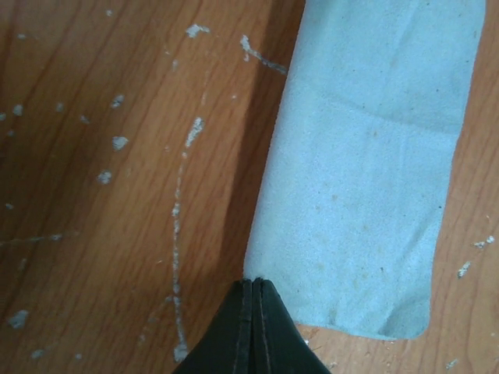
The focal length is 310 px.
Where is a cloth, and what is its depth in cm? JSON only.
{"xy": [347, 222], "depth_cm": 10.1}
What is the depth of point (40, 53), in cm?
9.8
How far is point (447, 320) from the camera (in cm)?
10.6
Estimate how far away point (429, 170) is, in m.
0.105
